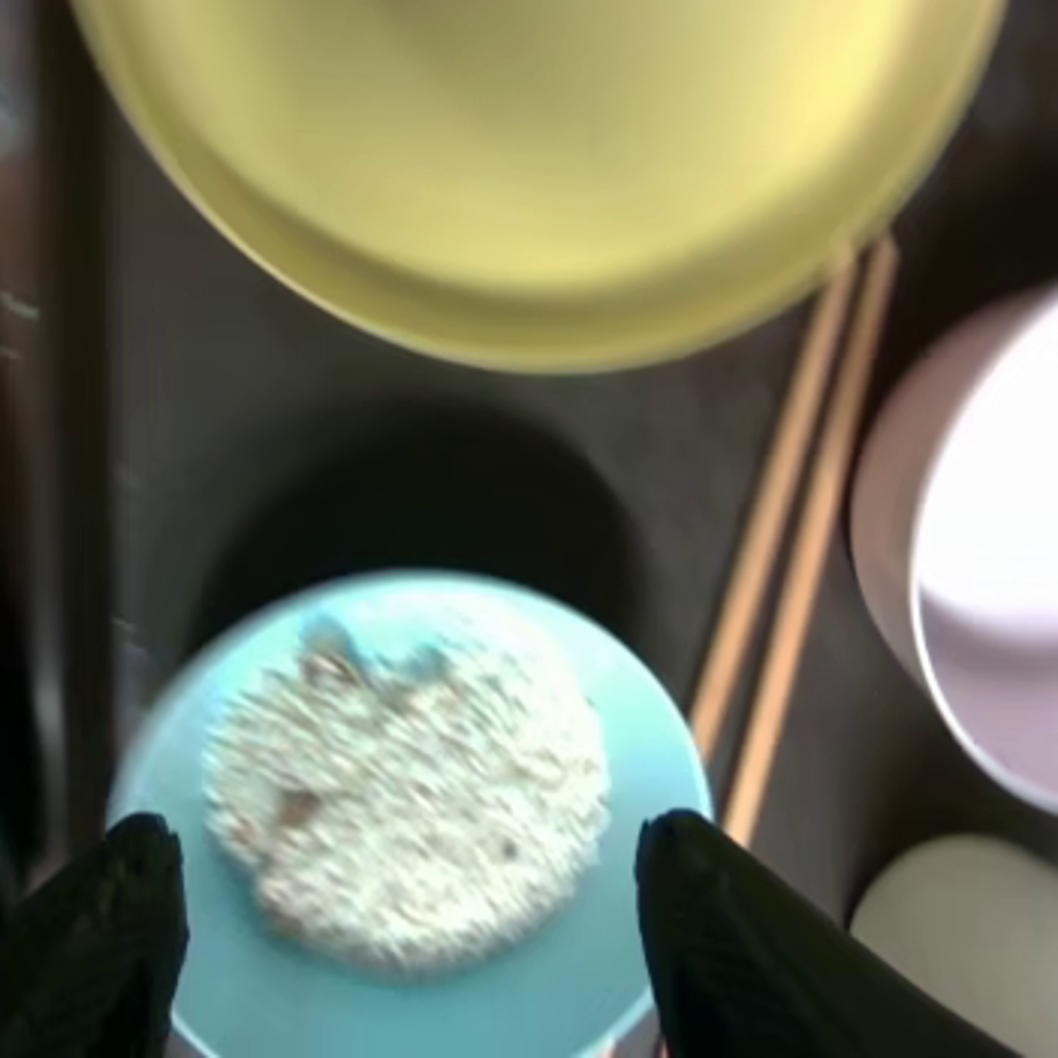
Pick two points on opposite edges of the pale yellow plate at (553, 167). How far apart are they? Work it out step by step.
Actual size ≈ 15.1 cm
Opposite edges: (170, 171), (920, 171)
Size in the image = 920 − 170 = 750 px
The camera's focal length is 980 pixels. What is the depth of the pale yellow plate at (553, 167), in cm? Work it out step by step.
Depth = focal length × actual size ÷ size in the image = 980 × 15.1 ÷ 750 = 19.7 cm
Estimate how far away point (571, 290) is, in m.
0.214
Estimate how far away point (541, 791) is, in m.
0.230
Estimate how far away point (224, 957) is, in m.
0.216
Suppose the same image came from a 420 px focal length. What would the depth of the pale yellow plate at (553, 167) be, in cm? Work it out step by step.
Depth = focal length × actual size ÷ size in the image = 420 × 15.1 ÷ 750 = 8.5 cm
